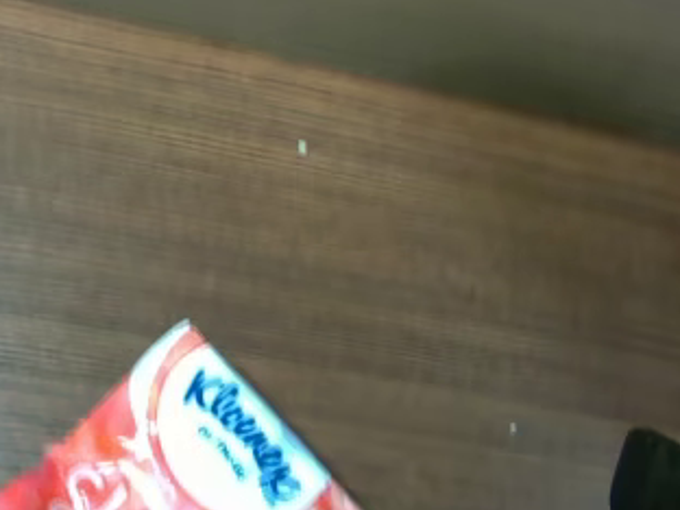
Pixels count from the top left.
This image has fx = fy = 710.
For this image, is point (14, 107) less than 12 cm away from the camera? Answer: No.
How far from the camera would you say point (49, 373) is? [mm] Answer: 164 mm.
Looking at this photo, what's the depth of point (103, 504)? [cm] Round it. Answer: 13 cm.
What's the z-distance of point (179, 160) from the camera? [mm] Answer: 198 mm.
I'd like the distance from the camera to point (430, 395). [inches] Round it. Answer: 7 in.
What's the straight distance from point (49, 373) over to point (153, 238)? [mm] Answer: 44 mm.
